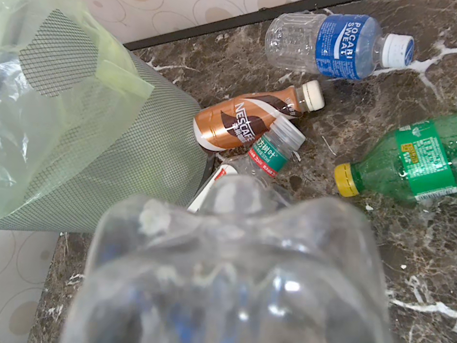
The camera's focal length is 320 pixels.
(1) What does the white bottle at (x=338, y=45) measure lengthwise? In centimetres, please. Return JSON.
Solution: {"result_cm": 16.0}
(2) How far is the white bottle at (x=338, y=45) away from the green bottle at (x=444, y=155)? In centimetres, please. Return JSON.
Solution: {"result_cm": 14.2}
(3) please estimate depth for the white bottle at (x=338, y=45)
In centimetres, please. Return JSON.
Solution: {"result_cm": 33.6}
